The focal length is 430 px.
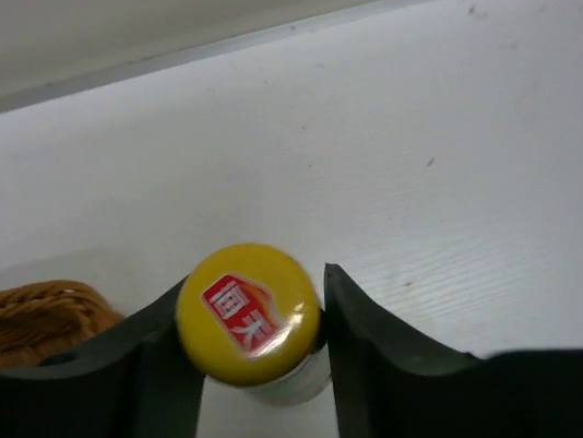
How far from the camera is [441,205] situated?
0.972ft

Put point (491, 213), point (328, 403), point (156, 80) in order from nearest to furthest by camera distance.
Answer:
point (328, 403)
point (491, 213)
point (156, 80)

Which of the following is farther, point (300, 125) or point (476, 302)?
point (300, 125)

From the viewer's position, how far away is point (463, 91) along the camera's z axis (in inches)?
12.76

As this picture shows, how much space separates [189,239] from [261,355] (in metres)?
0.220

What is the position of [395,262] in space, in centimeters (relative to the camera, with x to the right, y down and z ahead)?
(6.9, 2.9, 28.6)

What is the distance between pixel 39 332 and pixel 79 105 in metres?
0.187

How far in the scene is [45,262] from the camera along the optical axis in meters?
0.308

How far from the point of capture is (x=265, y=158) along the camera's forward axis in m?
0.319

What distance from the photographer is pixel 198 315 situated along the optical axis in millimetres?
97

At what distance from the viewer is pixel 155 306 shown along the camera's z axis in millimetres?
105

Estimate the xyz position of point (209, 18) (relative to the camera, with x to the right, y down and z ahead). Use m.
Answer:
(-0.069, -0.169, 0.359)

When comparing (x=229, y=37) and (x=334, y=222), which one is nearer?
(x=334, y=222)

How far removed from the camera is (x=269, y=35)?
1.181 feet

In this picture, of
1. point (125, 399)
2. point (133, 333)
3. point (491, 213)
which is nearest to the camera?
point (125, 399)

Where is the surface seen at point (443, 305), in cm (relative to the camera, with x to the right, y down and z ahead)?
(9.7, 5.5, 27.5)

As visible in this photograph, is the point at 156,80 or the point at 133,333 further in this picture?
the point at 156,80

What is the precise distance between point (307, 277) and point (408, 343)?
3.3 cm

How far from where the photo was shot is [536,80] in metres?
0.322

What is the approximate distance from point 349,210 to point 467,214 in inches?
3.12

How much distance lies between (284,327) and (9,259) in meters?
0.299

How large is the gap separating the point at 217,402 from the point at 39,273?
0.528 ft

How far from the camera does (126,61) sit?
366mm
